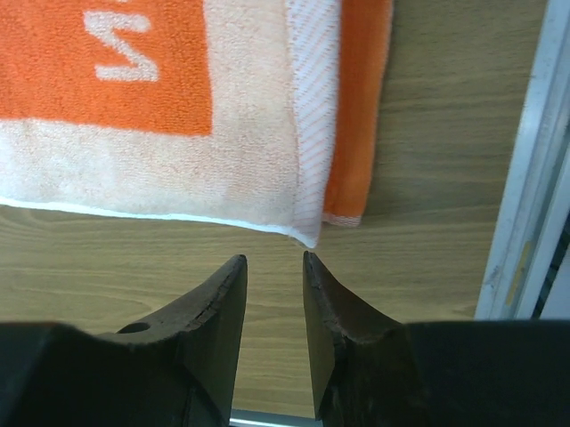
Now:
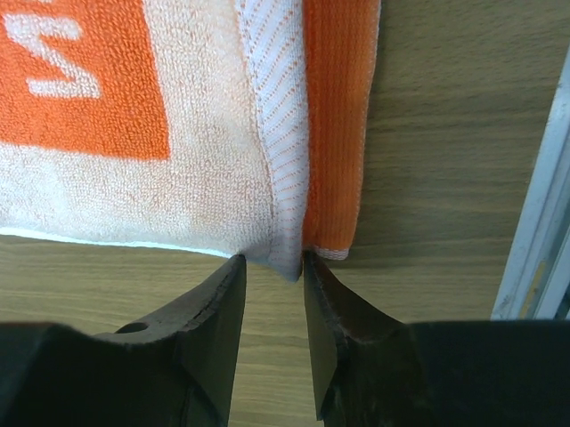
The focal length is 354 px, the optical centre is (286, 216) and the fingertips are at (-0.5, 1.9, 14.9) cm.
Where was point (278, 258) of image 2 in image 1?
[299, 226]
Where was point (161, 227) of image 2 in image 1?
[199, 196]
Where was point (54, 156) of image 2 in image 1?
[109, 133]
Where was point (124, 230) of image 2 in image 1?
[164, 201]
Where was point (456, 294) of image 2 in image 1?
[452, 260]
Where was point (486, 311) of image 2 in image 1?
[478, 276]
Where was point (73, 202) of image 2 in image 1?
[121, 175]
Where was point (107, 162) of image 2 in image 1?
[156, 138]
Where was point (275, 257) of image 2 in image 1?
[297, 225]
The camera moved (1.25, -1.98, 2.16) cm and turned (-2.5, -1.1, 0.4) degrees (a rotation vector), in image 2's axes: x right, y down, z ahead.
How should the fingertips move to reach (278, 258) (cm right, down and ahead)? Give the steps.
Match in image 1: (299, 226)
Lens distortion: small
Corrected for the turn = (299, 226) rotated by (2.5, 1.1, -0.4) degrees = (306, 210)
Shift in y = 210 − 258 = -48 px
Pixels from centre = 210 − 216 = -6 px
Depth = (focal length × move down − pixels from centre × move ahead) ÷ shift = (354 × (-1.98) − (-6) × 2.16) ÷ (-48) = (-700.92 − (-12.96)) ÷ (-48) = -687.96 ÷ (-48) = 14.3 cm
Right of the camera = (x − centre x) × depth ÷ focal length = (278 − 286) × 14.3 ÷ 354 = -0.3 cm
Down from the camera = (y − centre y) × depth ÷ focal length = (258 − 216) × 14.3 ÷ 354 = 1.7 cm
From the fingertips = (right, down, depth) − fingertips = (-0.3, 1.7, 14.3) − (-0.5, 1.9, 14.9) = (0.2, -0.2, -0.6) cm
Between the fingers? yes
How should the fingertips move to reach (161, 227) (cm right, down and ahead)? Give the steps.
Match in image 1: (199, 196)
Lens distortion: small
Corrected for the turn = (199, 196) rotated by (2.5, 1.1, -0.4) degrees = (206, 181)
Shift in y = 181 − 227 = -46 px
Pixels from centre = 181 − 216 = -35 px
Depth = (focal length × move down − pixels from centre × move ahead) ÷ shift = (354 × (-1.98) − (-35) × 2.16) ÷ (-46) = (-700.92 − (-75.6)) ÷ (-46) = -625.32 ÷ (-46) = 13.6 cm
Right of the camera = (x − centre x) × depth ÷ focal length = (161 − 286) × 13.6 ÷ 354 = -4.8 cm
Down from the camera = (y − centre y) × depth ÷ focal length = (227 − 216) × 13.6 ÷ 354 = 0.4 cm
From the fingertips = (right, down, depth) − fingertips = (-4.8, 0.4, 13.6) − (-0.5, 1.9, 14.9) = (-4.3, -1.5, -1.3) cm
Between the fingers? no
